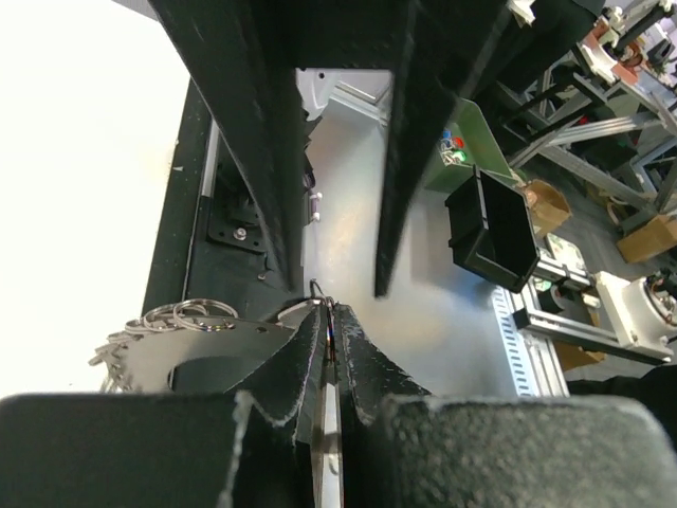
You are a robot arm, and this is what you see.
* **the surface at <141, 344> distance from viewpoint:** 0.179m.
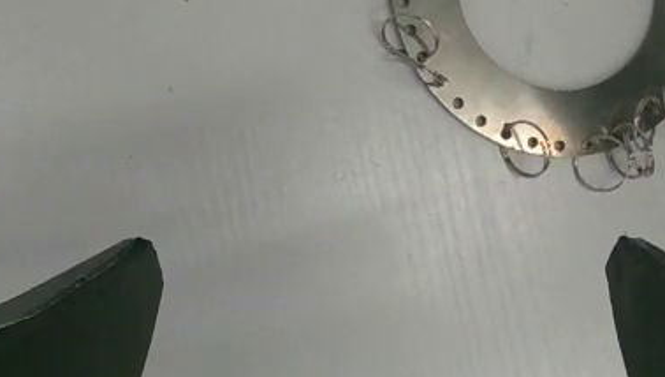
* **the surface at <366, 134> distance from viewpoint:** 0.276m.
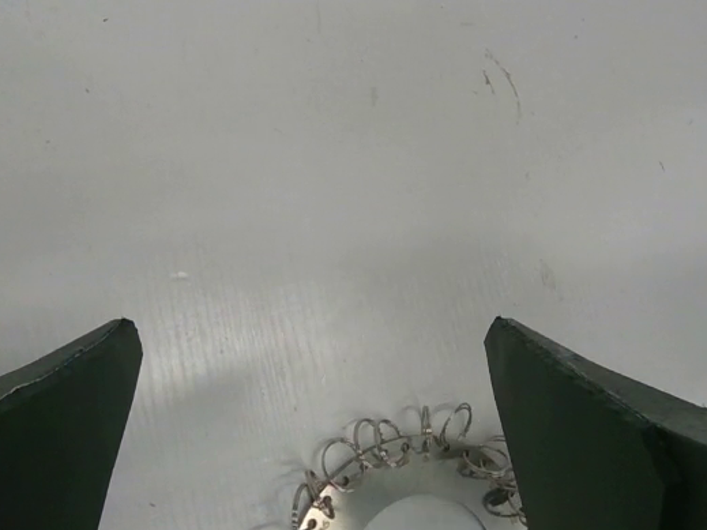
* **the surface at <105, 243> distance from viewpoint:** 0.237m.
